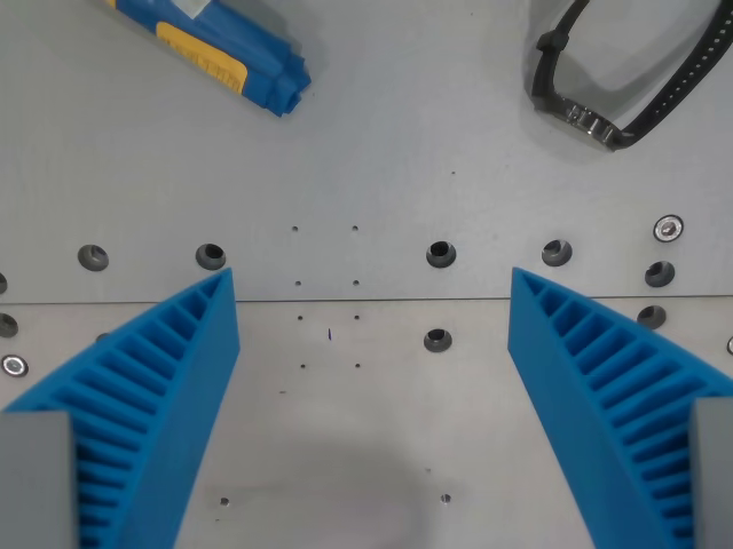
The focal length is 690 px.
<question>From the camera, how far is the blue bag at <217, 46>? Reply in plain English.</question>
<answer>The blue bag at <217, 46> lies at roughly 34.0 centimeters from the camera.</answer>
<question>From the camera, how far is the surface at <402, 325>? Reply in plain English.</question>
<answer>The surface at <402, 325> lies at roughly 44.4 centimeters from the camera.</answer>
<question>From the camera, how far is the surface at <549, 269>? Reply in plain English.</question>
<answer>The surface at <549, 269> lies at roughly 42.7 centimeters from the camera.</answer>
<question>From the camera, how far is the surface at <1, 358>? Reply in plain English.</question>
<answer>The surface at <1, 358> lies at roughly 45.3 centimeters from the camera.</answer>
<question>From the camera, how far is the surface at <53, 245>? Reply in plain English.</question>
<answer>The surface at <53, 245> lies at roughly 41.8 centimeters from the camera.</answer>
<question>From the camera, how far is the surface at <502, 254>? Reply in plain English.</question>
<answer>The surface at <502, 254> lies at roughly 42.3 centimeters from the camera.</answer>
